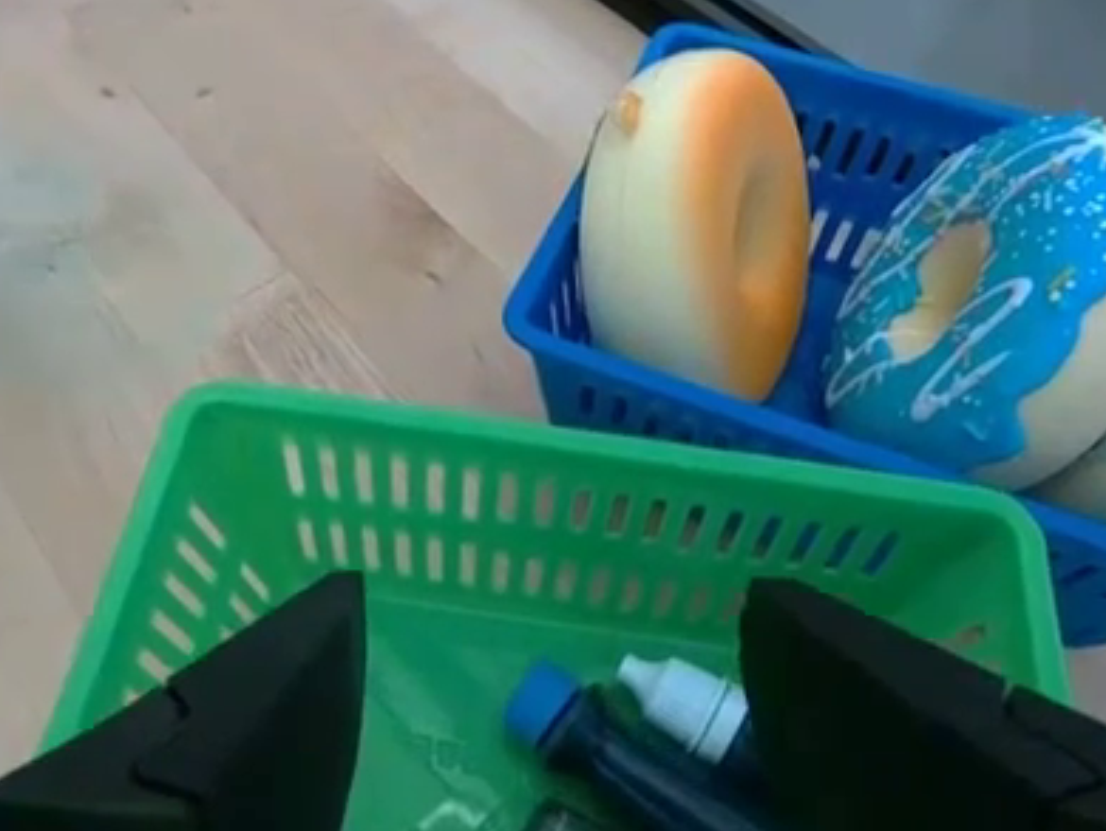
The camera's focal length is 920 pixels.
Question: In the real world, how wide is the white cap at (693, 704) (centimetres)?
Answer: Roughly 1.4 cm.

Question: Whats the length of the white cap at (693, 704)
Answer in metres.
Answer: 0.024 m end to end.

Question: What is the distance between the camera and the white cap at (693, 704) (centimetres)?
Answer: The camera is 17.3 cm from the white cap at (693, 704).

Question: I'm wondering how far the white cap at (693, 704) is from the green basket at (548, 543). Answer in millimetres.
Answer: Around 41 mm, point to point.

